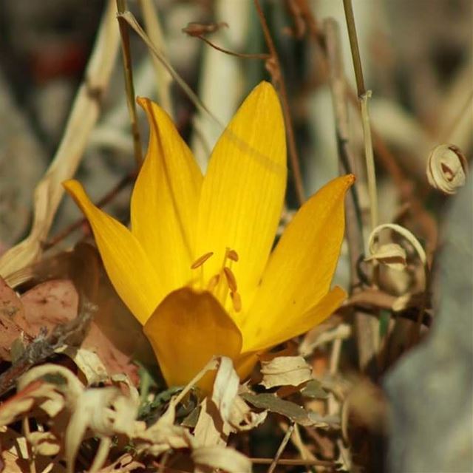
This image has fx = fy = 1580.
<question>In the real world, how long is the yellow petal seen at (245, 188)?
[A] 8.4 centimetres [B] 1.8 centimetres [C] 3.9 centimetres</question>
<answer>[C]</answer>
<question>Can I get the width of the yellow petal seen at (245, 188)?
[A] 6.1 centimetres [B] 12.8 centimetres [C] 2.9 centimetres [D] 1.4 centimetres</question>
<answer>[D]</answer>
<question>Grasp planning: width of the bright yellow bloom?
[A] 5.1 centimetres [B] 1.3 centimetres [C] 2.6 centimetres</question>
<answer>[A]</answer>
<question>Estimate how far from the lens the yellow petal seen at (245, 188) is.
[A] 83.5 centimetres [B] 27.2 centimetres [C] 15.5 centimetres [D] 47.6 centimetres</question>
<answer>[B]</answer>
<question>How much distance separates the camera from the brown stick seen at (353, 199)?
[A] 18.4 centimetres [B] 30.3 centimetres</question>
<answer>[B]</answer>
